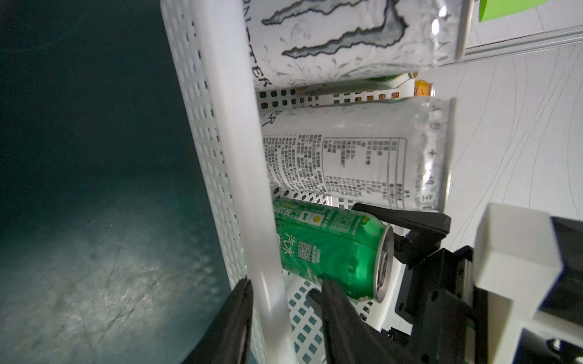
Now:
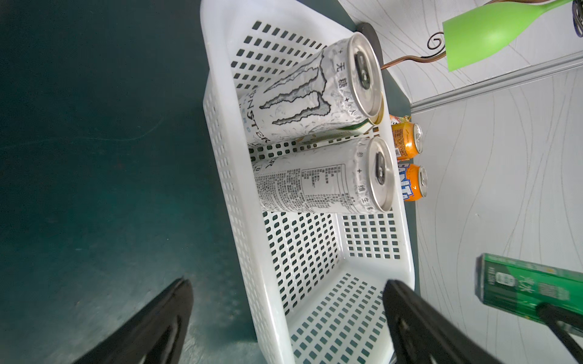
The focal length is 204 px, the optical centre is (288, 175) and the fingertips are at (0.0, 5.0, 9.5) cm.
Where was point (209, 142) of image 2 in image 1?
[174, 75]
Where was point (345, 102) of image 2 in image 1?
[440, 22]
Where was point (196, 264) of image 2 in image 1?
[161, 253]
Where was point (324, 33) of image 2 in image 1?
out of view
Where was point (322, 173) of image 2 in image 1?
[362, 148]
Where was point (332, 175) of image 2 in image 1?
[380, 153]
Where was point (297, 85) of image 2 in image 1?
out of view
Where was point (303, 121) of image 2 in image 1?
[340, 55]
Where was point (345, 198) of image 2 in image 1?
[394, 190]
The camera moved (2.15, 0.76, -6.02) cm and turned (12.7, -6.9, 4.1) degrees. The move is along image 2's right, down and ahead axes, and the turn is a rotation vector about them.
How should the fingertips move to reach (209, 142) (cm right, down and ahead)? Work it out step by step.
Same point in image 1: (174, 75)
Lens distortion: small
With the camera's turn undone = (174, 75) rotated by (-12.7, 6.9, -4.1) degrees = (207, 136)
Shift in y = 136 - 142 = -6 px, too small to triangulate
Depth ≈ 21.2 cm
Right of the camera ≈ -8.3 cm
Down from the camera ≈ -3.3 cm
Offset = (right, down, depth) - fingertips = (-8.3, -3.3, 21.2) - (0.0, 5.0, 9.5) = (-8.3, -8.3, 11.7) cm
Would closing now pinch that exact spot? no
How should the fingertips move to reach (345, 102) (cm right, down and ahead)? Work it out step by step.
Same point in image 1: (440, 22)
Lens distortion: small
With the camera's turn undone = (440, 22) rotated by (-12.7, 6.9, -4.1) degrees = (447, 63)
Shift in x = 447 - 345 = 102 px
Pixels from centre = 447 - 288 = 159 px
Depth = (focal length × move right - pixels from centre × move ahead) / shift = (204 × 2.15 - 159 × (-6.02)) / 102 = (438.6 - (-957.18)) / 102 = 1395.78 / 102 = 13.7 cm
Right of the camera ≈ 3.8 cm
Down from the camera ≈ -4.6 cm
Offset = (right, down, depth) - fingertips = (3.8, -4.6, 13.7) - (0.0, 5.0, 9.5) = (3.8, -9.6, 4.2) cm
Would closing now pinch that exact spot? no
